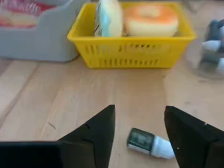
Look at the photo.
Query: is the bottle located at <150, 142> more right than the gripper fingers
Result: Yes.
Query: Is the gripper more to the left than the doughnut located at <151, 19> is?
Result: Yes.
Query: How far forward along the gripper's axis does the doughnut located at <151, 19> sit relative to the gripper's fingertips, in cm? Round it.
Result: Approximately 12 centimetres.
